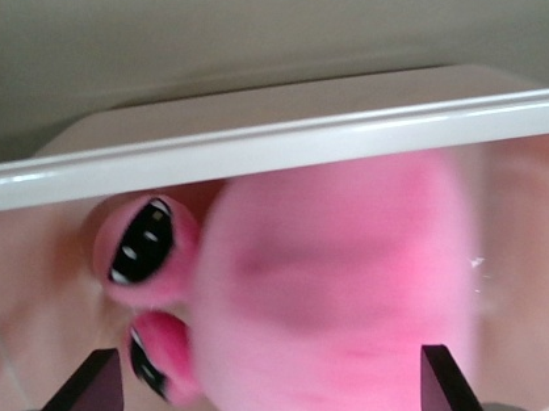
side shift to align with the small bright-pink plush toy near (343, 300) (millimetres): right 26
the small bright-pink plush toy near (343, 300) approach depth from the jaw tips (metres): 0.037
